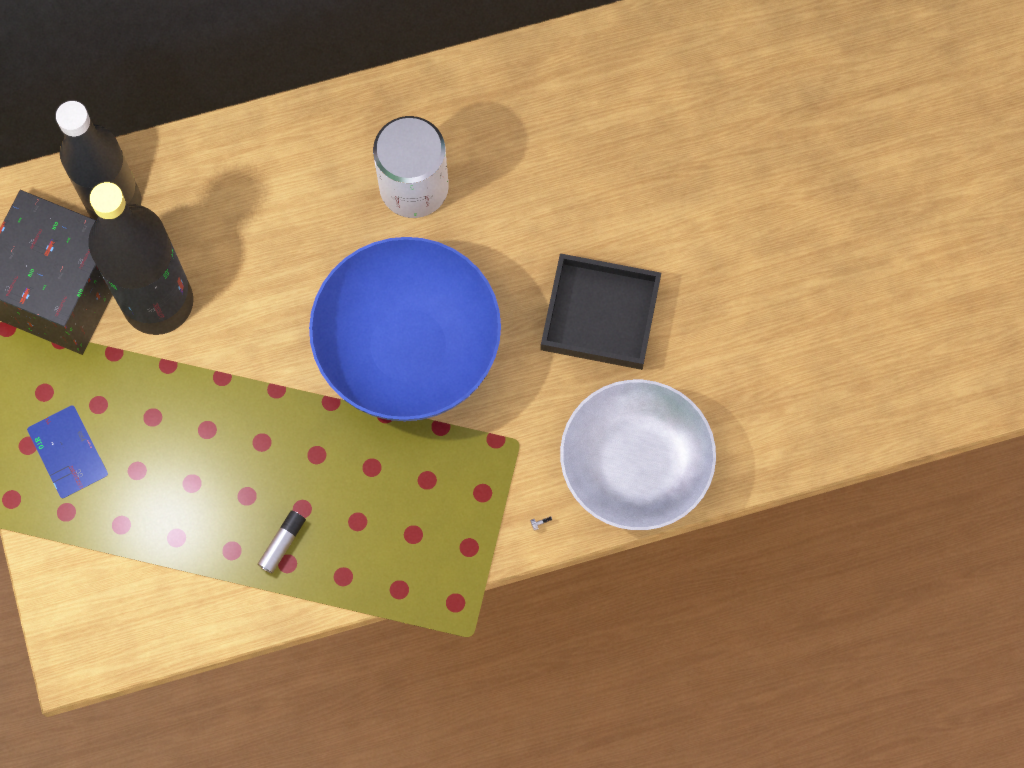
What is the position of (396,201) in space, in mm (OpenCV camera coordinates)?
(-121, -191, 2353)

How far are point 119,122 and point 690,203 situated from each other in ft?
2.352

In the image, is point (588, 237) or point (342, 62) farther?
point (342, 62)

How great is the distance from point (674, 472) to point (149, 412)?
54.7cm

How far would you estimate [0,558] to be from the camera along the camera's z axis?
3.106 metres

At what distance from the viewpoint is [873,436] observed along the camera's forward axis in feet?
7.626

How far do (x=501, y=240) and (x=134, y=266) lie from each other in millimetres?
416

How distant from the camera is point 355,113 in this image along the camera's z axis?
2.430 meters

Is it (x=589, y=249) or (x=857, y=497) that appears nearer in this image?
(x=589, y=249)

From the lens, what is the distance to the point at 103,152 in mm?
2246

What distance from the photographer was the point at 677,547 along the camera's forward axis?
310.4 centimetres

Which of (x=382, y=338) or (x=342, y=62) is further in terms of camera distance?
(x=342, y=62)

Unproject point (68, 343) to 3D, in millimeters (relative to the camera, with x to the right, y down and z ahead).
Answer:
(-459, -42, 2327)

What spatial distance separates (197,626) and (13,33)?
662 mm

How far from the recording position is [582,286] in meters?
2.369

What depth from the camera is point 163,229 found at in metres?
2.193

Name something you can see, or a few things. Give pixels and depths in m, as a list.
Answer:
- box (50, 273): 2.275 m
- bottle (92, 156): 2.238 m

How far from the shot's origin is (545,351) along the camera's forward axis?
7.719 feet
